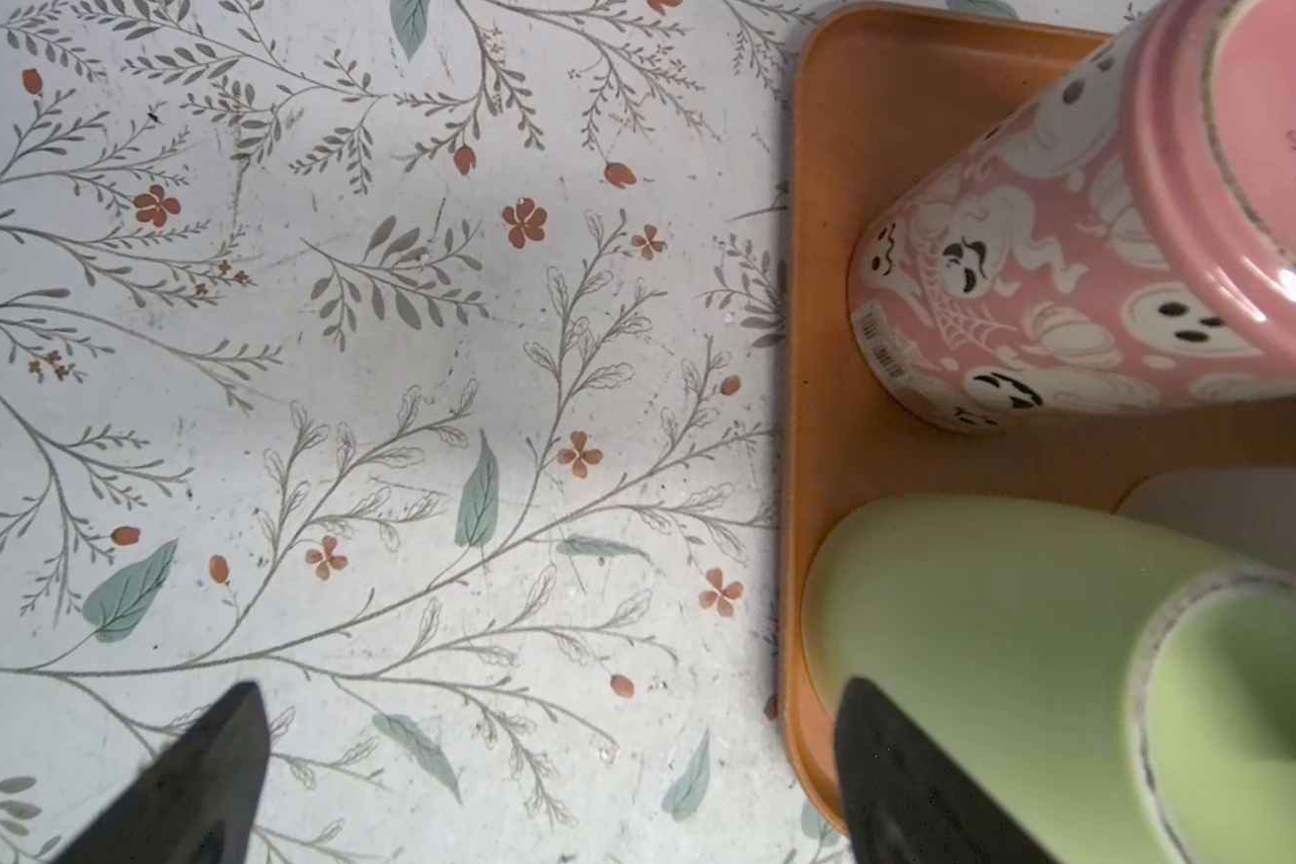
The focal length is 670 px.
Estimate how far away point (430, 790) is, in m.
0.201
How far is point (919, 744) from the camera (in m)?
0.079
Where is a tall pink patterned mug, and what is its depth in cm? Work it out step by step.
Position in the image: (1216, 226)
Opposite edges: (1152, 13), (1198, 404)
Apparent size = √((1198 - 1152)² + (404 - 13)²) = 394 px
True size ≈ 8.0 cm
Distance from the camera = focal length · true size / apparent size = 670 · 8.0 / 394 = 13.6 cm
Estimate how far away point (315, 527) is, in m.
0.214
